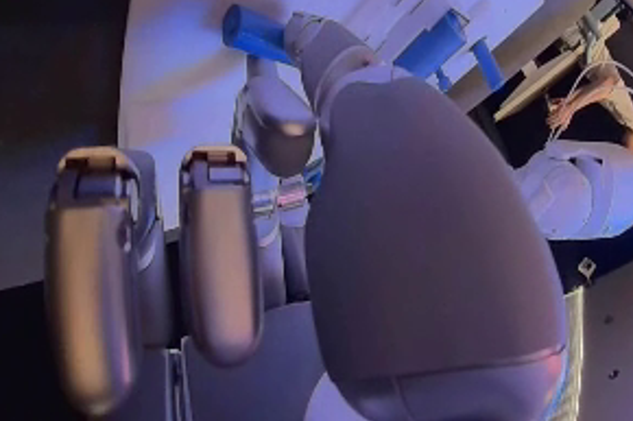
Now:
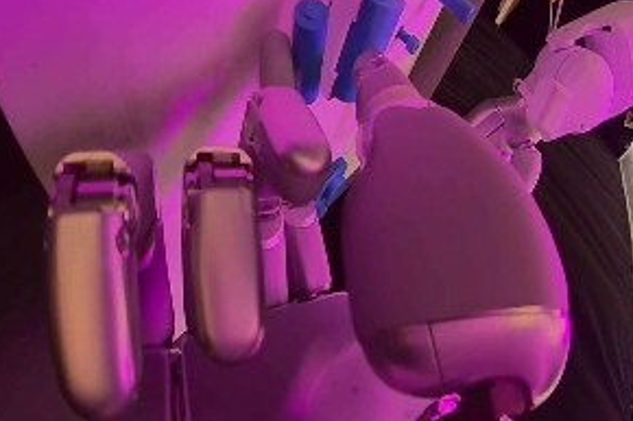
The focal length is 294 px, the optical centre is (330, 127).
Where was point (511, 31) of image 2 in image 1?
[504, 134]
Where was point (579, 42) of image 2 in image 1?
[572, 160]
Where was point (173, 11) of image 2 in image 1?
out of view
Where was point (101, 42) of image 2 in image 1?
out of view
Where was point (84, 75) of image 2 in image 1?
out of view
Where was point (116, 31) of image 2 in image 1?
out of view
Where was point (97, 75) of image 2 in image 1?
out of view
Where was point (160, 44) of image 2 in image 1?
out of view
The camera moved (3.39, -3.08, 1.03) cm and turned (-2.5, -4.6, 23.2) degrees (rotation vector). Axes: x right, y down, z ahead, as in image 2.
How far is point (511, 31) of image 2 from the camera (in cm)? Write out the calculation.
Same point in image 1: (504, 134)
Lens distortion: too large to triangulate
Depth by eye ≈ 199.8 cm
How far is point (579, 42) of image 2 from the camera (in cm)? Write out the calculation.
Same point in image 1: (572, 160)
Lens distortion: too large to triangulate
Depth by eye ≈ 31.4 cm
